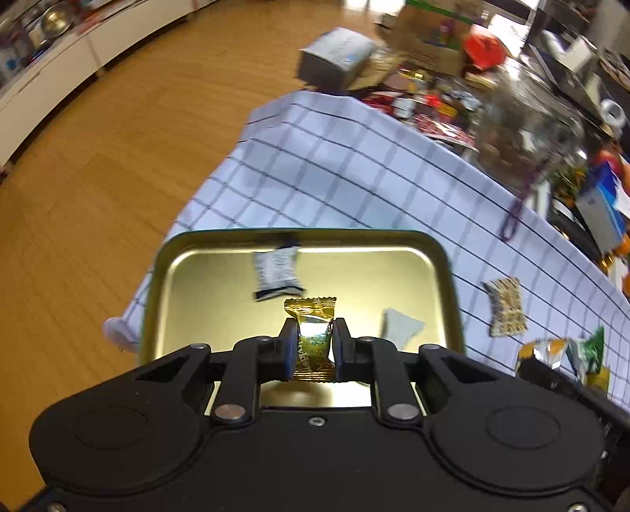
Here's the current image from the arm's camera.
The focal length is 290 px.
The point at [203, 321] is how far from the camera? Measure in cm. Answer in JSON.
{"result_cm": 27.7}

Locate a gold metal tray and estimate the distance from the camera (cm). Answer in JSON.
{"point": [196, 299], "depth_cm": 28.7}

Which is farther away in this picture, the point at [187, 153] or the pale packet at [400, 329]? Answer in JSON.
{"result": "point at [187, 153]"}

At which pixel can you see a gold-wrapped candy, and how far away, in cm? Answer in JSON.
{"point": [313, 338], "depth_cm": 14.3}

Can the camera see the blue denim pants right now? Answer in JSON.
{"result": false}

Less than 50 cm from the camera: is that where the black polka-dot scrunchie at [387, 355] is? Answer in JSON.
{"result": null}

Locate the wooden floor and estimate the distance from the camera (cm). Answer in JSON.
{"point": [99, 177], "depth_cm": 73.4}

